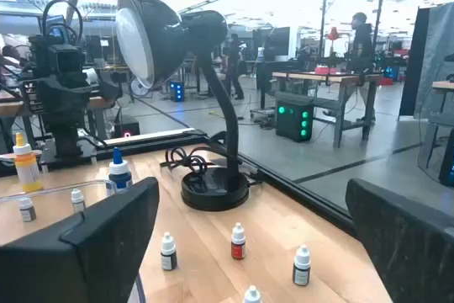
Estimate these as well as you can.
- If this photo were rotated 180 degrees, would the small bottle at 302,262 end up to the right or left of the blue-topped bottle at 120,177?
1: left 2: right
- 1
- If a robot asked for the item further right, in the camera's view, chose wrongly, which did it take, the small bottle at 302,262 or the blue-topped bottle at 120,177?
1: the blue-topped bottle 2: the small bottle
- 1
